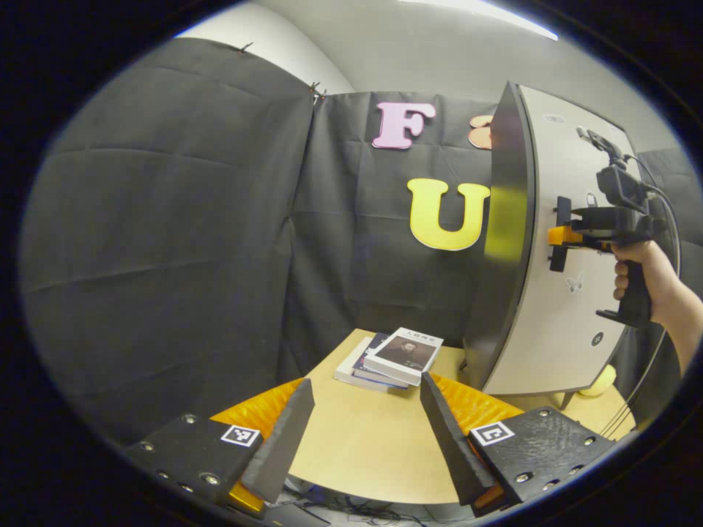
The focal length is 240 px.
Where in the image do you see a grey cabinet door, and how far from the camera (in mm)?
(556, 323), 321 mm

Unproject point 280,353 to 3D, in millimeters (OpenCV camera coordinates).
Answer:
(-377, 530, 1091)

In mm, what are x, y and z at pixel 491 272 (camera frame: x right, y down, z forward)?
(377, 27, 548)

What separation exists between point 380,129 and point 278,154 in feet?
1.682

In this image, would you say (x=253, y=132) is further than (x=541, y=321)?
Yes

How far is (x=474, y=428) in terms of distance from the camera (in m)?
0.068

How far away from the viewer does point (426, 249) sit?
92.1 cm

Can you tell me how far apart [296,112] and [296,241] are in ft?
2.482

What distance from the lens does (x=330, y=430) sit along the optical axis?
16.98 inches

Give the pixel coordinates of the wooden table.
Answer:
[366,454]

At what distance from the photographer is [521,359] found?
35.4cm

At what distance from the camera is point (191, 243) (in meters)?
0.655

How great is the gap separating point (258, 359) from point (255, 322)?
205mm

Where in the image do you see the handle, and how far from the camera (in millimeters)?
(559, 209), 266 millimeters

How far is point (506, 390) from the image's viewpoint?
371mm

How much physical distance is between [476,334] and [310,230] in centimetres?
83.1

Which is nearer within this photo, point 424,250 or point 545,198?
point 545,198

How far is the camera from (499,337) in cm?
37.7

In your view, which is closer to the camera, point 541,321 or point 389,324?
point 541,321

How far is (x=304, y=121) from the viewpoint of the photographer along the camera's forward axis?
96.4cm
